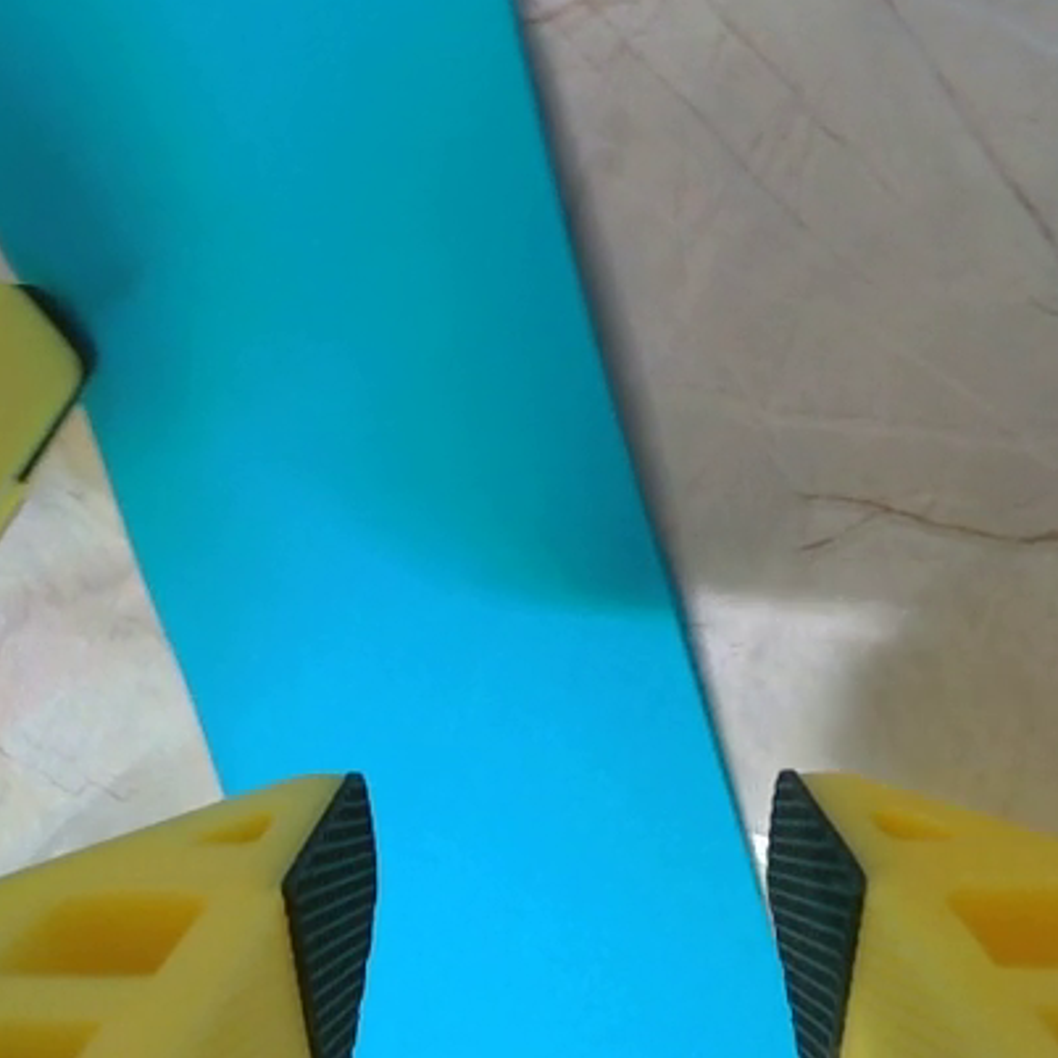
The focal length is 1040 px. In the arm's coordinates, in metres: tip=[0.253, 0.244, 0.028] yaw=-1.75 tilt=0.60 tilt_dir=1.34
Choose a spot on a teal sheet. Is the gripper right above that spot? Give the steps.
Teal sheet: at (206, 38)
Going straight down, the gripper lands at: (675, 706)
Error right in the image ≈ -0.058 m
Error up in the image ≈ 0.065 m
Image right, in the arm's axes = (cos(yaw), sin(yaw)) = (cos(-1.75), sin(-1.75)) = (-0.178, -0.984)
Image up, in the arm's axes = (-sin(yaw), cos(yaw)) = (0.984, -0.178)
Move = error right × image right + error up × image up = -0.058 × (-0.178, -0.984) + 0.065 × (0.984, -0.178) = (0.074, 0.046) m
Goal = tip + move = (0.253, 0.244) + (0.074, 0.046) = (0.327, 0.290) m
Distance to move = √(0.074² + 0.046²) = 0.087 m
Lined up (within 0.02 m)? 0.087 ≥ 0.02, so no
